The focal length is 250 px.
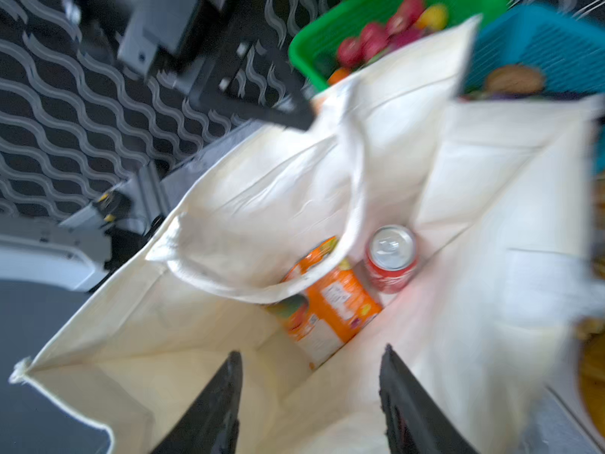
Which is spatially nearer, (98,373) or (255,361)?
(98,373)

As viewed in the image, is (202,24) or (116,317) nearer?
(202,24)

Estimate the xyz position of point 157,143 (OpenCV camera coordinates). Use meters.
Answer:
(-0.329, -0.178, 0.586)

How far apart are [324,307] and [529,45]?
551 mm

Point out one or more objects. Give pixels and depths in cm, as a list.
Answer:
- orange snack packet [330, 310]: 34.3 cm
- red drink can [391, 257]: 30.0 cm

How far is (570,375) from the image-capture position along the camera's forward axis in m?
0.305

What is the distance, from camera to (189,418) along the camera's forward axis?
0.217 ft

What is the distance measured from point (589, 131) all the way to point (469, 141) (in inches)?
2.07

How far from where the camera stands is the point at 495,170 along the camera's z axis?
0.166 metres

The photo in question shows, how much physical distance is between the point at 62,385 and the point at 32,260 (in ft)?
0.698

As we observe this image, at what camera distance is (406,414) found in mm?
71

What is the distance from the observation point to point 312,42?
536mm

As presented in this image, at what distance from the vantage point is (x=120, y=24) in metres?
0.134

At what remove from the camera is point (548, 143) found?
13.5 centimetres

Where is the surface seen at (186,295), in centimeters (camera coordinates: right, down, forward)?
(-9.5, 5.2, 21.4)

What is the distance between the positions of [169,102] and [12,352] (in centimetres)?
53.5

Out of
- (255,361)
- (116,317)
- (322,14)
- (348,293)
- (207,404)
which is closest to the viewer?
(207,404)

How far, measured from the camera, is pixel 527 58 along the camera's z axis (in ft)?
1.433
